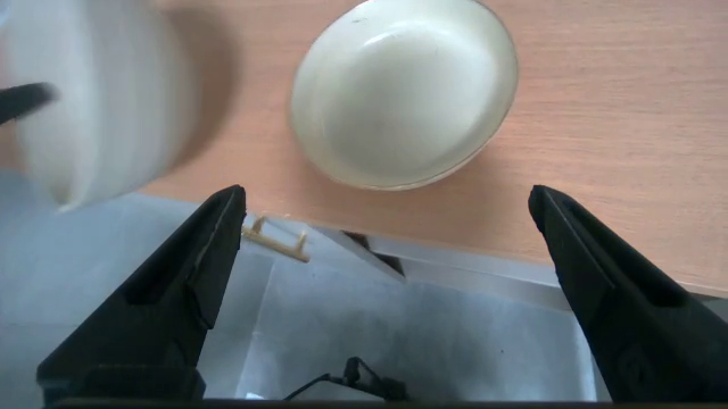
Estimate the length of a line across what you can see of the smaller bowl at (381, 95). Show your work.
Actual size ≈ 15.5 cm
Opposite edges: (291, 95), (514, 95)
Size in the image = 514 - 291 = 223 px
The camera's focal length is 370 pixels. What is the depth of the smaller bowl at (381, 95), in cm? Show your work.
Depth = focal length * actual size / size in the image = 370 * 15.5 / 223 = 25.7 cm
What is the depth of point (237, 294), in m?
0.96
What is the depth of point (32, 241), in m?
0.50
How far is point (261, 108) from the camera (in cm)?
29.9
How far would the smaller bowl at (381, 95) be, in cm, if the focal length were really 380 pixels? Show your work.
Depth = focal length * actual size / size in the image = 380 * 15.5 / 223 = 26.4 cm
